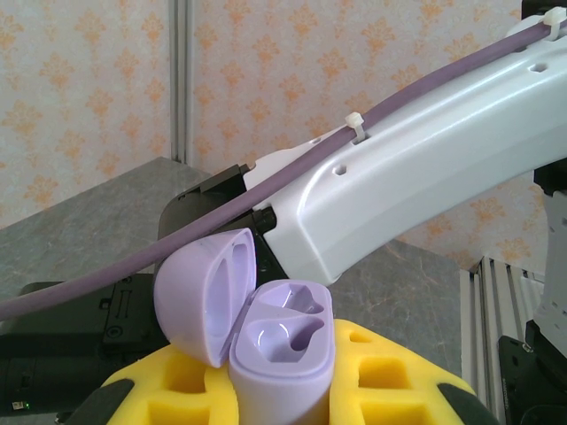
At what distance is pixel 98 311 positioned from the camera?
0.588 ft

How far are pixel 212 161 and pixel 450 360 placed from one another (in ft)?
2.167

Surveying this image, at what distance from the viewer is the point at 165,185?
737 mm

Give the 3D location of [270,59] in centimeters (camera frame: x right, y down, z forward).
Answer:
(-1.7, -31.0, 70.1)

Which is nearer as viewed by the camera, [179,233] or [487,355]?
[179,233]

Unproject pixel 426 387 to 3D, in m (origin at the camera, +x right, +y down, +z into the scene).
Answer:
(0.026, 0.030, 0.060)

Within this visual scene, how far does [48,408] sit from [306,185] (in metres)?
0.173

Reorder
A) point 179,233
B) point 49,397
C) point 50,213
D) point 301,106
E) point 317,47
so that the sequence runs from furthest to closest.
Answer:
point 301,106, point 317,47, point 50,213, point 49,397, point 179,233

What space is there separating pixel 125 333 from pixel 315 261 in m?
0.103

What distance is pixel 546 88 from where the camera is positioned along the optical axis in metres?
0.141

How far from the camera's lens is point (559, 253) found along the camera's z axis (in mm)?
264

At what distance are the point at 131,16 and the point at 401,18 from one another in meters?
0.486

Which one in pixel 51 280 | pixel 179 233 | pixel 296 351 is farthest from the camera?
pixel 51 280

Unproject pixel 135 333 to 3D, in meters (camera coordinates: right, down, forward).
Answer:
(-0.073, 0.061, 0.175)

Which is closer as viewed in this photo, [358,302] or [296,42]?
[358,302]

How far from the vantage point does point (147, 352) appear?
174mm

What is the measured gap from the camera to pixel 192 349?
0.062 metres

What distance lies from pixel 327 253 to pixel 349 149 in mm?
48

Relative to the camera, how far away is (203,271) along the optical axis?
2.48 inches

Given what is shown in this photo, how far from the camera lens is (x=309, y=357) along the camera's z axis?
0.206 feet

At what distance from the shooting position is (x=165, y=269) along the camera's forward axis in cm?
6.7

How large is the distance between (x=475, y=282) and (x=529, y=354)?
171mm

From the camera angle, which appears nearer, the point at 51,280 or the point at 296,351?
the point at 296,351
